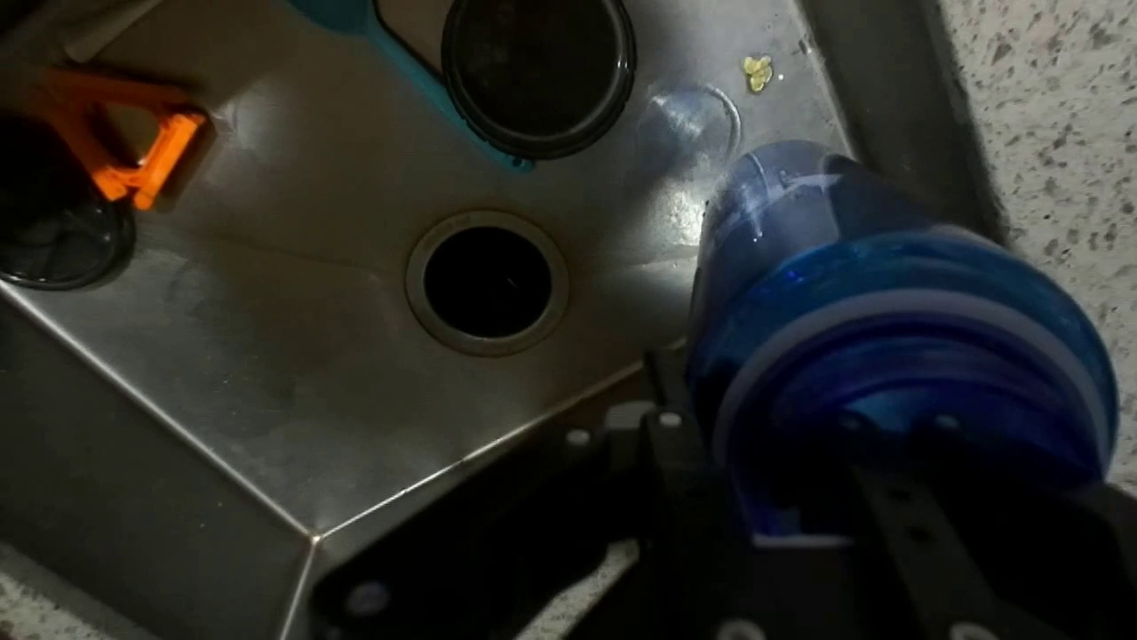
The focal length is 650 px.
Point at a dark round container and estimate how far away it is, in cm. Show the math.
Pixel: (538, 56)
Opposite edges: (446, 79), (632, 79)
Apparent size = 632 - 446 = 186 px
Actual size ≈ 10.9 cm
Distance from the camera = focal length * actual size / apparent size = 650 * 10.9 / 186 = 38.1 cm
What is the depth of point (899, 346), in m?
0.124
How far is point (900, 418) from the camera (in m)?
0.120
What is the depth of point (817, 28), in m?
0.384
